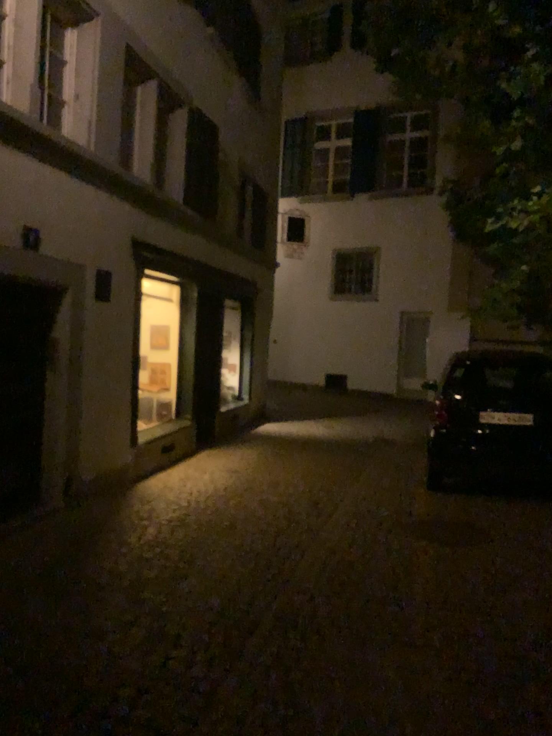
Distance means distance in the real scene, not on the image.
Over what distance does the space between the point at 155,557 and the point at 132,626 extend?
100cm

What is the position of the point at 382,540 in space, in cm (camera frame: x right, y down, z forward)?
(85, 144, 492)

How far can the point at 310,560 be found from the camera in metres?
4.48

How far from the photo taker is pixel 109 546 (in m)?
4.44

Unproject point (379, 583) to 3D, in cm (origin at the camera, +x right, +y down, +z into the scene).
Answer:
(69, 147, 407)

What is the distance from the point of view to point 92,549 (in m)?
4.36

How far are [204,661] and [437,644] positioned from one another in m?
1.22

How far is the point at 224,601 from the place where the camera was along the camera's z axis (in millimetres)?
3719

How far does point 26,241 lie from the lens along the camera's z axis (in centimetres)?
440

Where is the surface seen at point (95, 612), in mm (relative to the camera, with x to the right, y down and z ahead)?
(-1001, 1404, 3443)

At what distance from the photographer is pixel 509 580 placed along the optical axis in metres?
4.12

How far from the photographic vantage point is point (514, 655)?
3.15 meters

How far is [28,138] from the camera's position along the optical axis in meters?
4.44

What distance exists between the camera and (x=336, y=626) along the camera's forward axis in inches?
136
